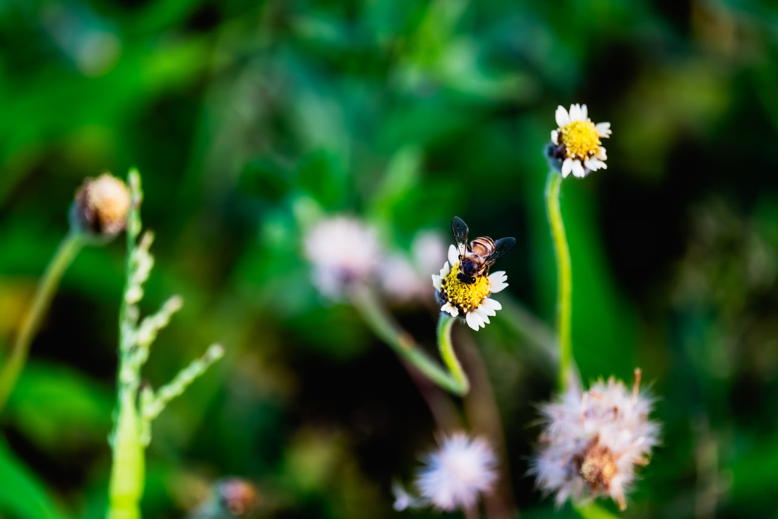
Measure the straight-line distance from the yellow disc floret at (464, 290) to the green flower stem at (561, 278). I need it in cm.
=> It's about 2.7 centimetres.
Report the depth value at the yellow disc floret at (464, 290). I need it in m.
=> Close to 0.183 metres.
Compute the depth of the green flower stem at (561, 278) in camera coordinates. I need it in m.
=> That's 0.202 metres.
